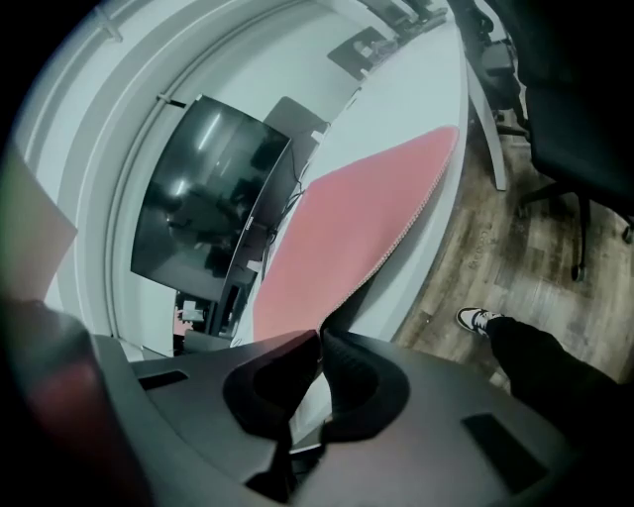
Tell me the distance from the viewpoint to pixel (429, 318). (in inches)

approx. 25.1 inches

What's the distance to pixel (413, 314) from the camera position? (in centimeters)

approx. 71.4 centimeters

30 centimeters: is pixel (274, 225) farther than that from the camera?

yes

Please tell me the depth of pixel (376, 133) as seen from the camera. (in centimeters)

approx. 21.3 centimeters

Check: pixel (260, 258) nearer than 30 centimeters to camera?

no

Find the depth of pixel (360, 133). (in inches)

approx. 10.8 inches

